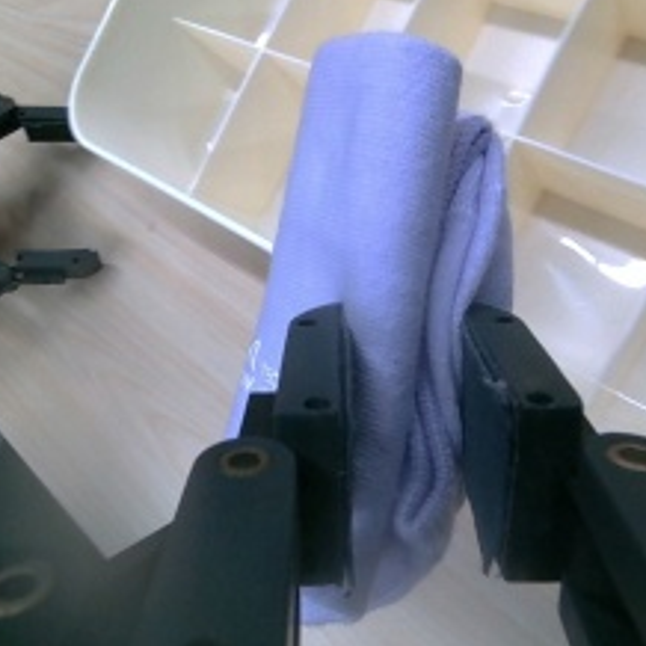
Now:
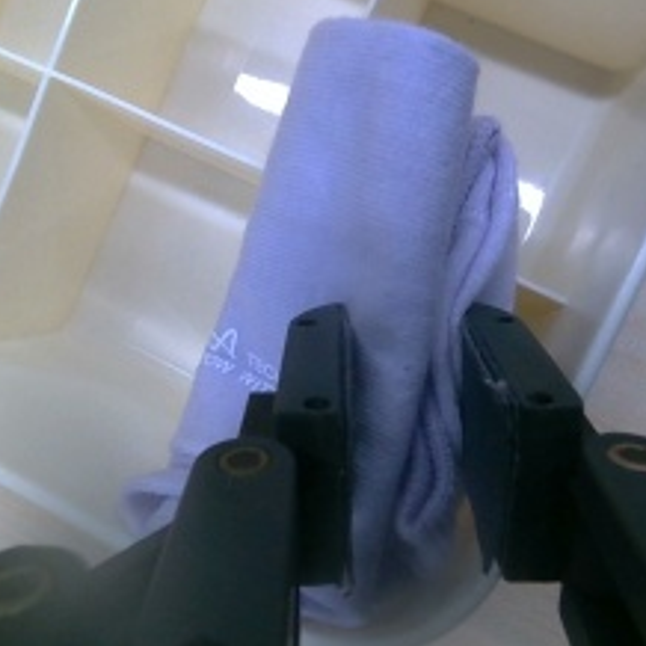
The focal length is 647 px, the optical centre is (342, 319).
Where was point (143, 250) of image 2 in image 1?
[535, 274]
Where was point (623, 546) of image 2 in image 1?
on the gripper
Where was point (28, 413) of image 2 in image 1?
hidden
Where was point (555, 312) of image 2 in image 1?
out of view
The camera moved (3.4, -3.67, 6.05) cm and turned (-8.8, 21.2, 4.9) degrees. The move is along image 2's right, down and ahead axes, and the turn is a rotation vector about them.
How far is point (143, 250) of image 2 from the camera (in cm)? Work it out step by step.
Same point in image 1: (535, 274)
Lens distortion: small
Without the rotation = (535, 274) rotated by (8.8, -21.2, -4.9) degrees = (283, 169)
Parallax in x = 283 - 143 = 140 px
Pixels from centre = 283 - 342 = -59 px
Depth = (focal length * move right - pixels from centre * move ahead) / parallax = (647 * 3.4 - (-59) * 6.05) / 140 = (2199.8 - (-356.95)) / 140 = 2556.75 / 140 = 18.3 cm
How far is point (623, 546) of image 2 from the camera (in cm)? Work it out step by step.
Same point in image 1: it moves with the camera, so can't triangulate
Depth by eye ~ 5.8 cm
